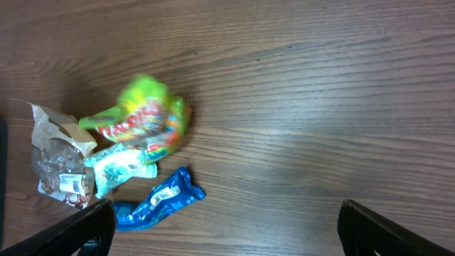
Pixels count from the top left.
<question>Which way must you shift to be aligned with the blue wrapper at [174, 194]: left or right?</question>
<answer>Should be left.</answer>
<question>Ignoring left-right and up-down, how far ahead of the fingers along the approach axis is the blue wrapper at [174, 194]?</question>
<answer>19.5 cm from the fingertips.</answer>
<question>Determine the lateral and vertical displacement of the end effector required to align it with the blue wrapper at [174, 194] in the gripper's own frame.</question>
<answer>The gripper should go 7.6 cm to the left and 16.0 cm down.</answer>
